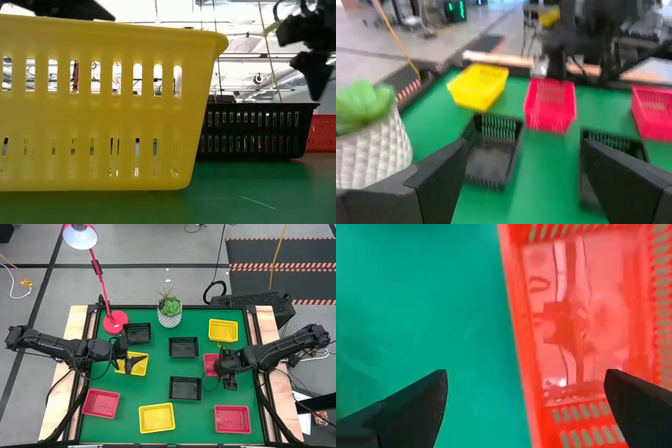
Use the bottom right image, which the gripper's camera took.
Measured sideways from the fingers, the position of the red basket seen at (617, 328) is 7 cm right.
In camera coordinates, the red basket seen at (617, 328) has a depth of 18 cm.
